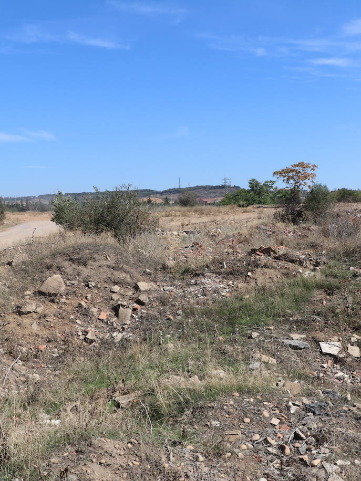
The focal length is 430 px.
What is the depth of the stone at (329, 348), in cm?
633.8
